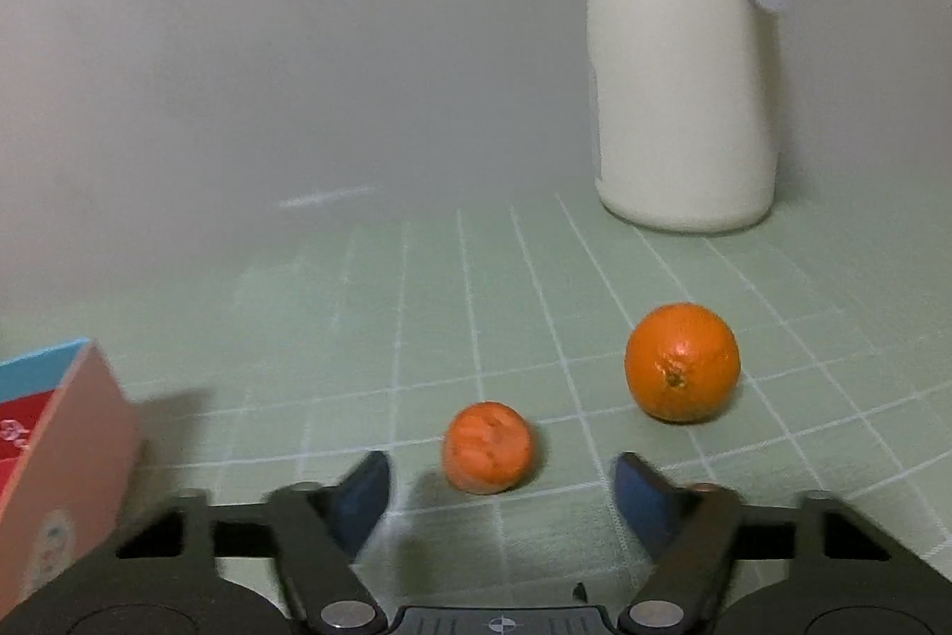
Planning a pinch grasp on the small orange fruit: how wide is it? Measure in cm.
3.1 cm
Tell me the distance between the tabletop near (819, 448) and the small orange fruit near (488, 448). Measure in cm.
12.1 cm
